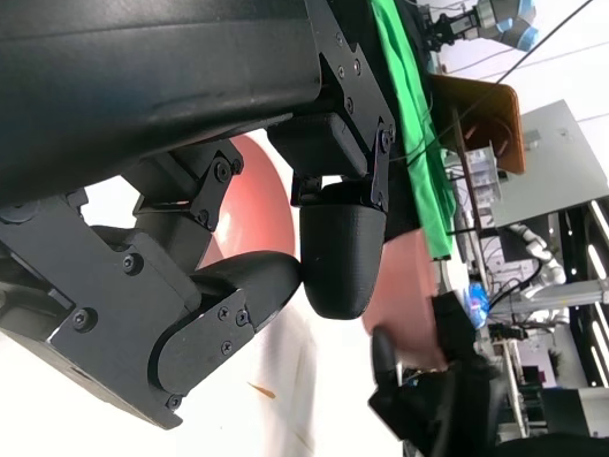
Depth comparison between point [514, 94] and point [538, 2]: which is farther?
Of point [514, 94] and point [538, 2], the one with the larger depth is point [538, 2].
For this photo, is point [579, 90] or point [487, 150] closer to the camera?
Between point [579, 90] and point [487, 150], the one closer to the camera is point [487, 150].
Depth-wise, how much farther is point [596, 45] than point [509, 160]? Give it in meters.
Point [596, 45] sits deeper in the scene than point [509, 160], by 0.68 meters.
